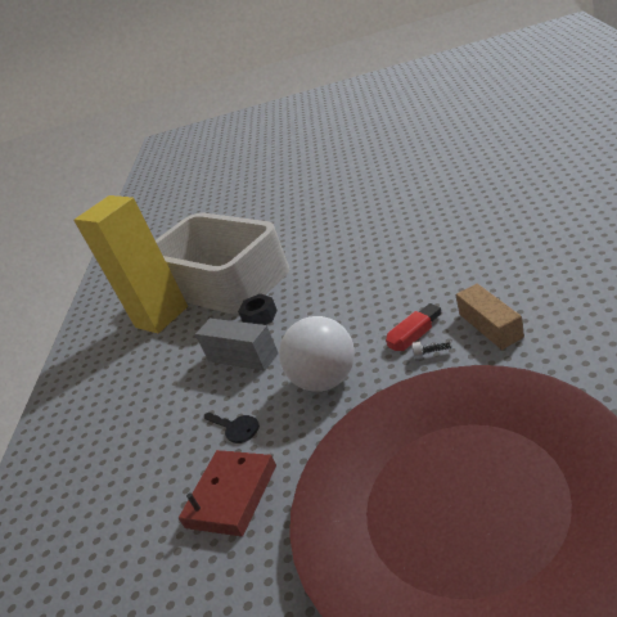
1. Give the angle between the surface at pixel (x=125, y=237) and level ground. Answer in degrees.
90°
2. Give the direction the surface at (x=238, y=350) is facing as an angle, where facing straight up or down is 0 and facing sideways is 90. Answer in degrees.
90°
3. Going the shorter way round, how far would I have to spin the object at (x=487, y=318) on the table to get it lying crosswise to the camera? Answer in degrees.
68°
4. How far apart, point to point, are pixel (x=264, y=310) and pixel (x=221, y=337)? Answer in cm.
6 cm
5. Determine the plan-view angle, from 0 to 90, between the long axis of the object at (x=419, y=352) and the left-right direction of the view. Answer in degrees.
4°
